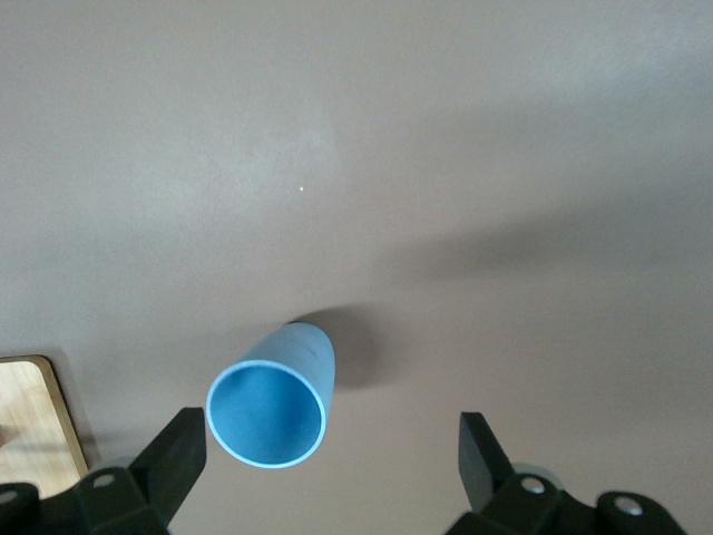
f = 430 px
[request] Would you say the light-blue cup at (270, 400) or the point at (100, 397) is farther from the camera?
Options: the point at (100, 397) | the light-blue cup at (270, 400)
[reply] the point at (100, 397)
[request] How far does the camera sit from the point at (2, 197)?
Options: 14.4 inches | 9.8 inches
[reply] 14.4 inches
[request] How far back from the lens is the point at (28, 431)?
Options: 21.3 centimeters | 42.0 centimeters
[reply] 42.0 centimeters
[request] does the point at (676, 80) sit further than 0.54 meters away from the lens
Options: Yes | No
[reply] No
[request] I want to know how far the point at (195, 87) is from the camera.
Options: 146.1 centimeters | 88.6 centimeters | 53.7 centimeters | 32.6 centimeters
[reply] 32.6 centimeters
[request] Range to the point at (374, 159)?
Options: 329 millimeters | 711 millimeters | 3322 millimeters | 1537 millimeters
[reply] 329 millimeters
